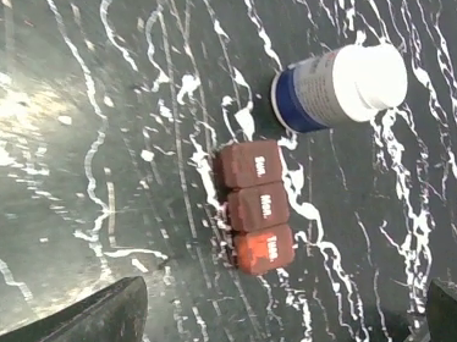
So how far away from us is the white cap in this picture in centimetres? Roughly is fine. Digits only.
30
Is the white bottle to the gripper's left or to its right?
right
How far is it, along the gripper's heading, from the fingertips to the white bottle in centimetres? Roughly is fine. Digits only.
18
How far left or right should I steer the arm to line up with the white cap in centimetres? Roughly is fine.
right by 6
